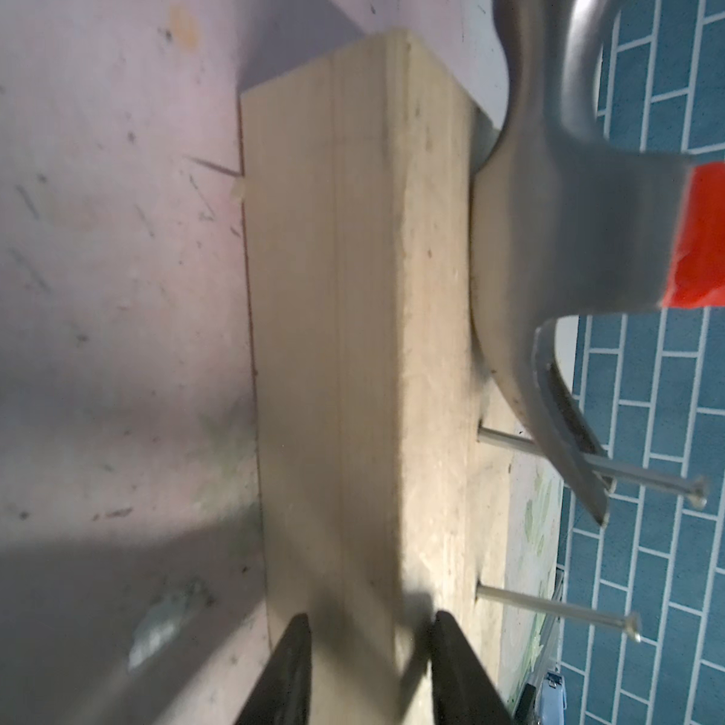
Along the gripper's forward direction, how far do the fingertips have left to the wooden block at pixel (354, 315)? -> Roughly 0.4 in
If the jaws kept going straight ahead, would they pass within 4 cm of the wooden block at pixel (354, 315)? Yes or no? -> No
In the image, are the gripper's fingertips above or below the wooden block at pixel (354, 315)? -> Below
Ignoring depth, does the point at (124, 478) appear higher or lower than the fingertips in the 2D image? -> Higher
